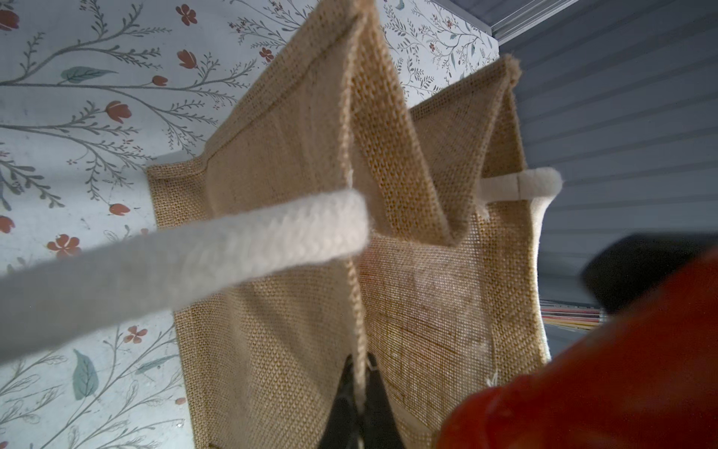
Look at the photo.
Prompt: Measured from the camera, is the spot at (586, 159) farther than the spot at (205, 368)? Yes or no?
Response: yes

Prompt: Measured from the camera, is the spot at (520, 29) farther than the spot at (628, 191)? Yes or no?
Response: yes

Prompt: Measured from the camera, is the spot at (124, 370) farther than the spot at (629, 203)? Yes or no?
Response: no

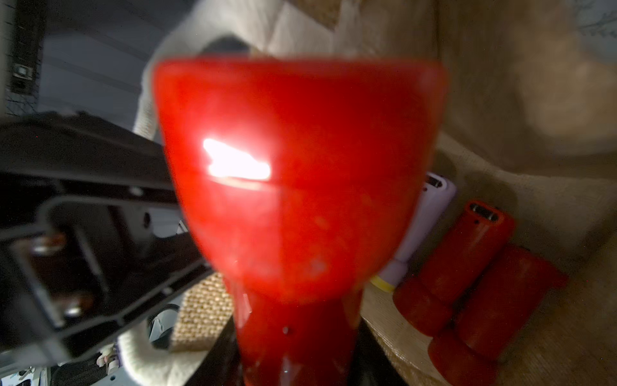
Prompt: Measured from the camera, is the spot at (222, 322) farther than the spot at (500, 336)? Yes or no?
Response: no

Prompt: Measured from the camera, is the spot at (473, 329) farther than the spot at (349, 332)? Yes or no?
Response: yes

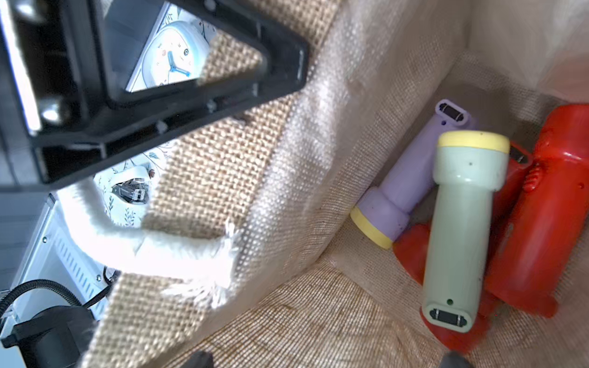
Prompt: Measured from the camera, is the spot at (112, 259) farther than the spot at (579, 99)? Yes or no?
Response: no

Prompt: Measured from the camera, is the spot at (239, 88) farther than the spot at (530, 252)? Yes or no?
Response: no

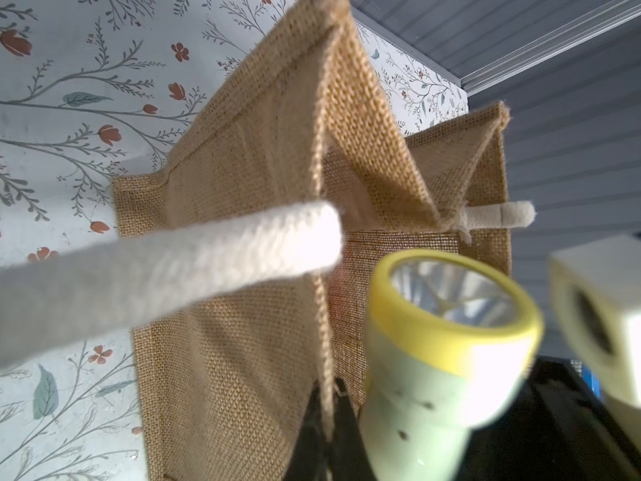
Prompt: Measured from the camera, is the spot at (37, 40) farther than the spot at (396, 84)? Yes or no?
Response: no

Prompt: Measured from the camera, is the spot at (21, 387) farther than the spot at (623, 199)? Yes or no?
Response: no

